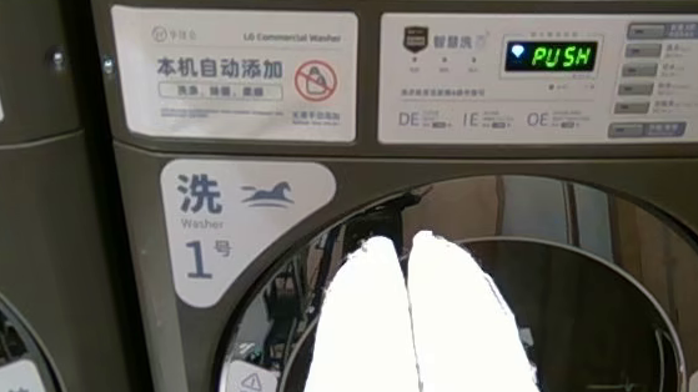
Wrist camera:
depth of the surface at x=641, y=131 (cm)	67.4
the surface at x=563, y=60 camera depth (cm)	64.3
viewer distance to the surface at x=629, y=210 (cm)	71.4
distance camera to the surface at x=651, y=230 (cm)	72.7
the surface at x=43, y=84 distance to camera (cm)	68.8
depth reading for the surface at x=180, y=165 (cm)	69.0
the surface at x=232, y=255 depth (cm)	72.7
